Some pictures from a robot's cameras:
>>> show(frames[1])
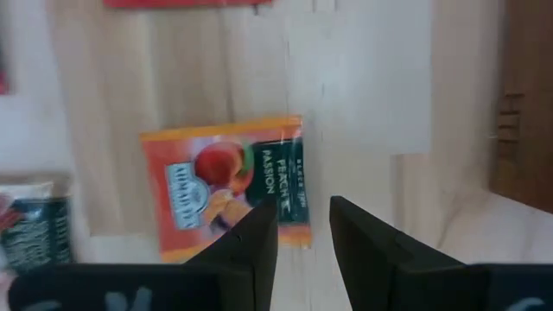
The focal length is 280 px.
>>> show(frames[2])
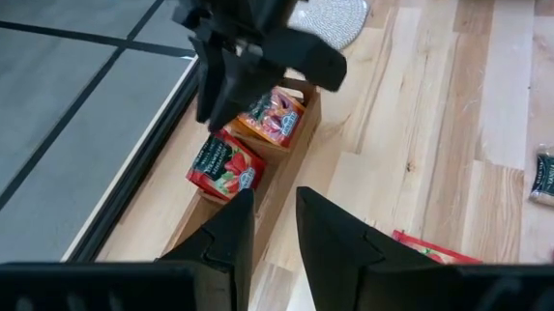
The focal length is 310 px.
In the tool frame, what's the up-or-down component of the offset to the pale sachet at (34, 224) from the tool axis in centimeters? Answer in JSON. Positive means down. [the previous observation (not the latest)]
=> {"down_cm": 2}
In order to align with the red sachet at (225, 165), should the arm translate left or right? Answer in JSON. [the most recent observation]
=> {"value": "left"}
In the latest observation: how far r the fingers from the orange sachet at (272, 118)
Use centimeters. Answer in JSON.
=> {"value_cm": 24}
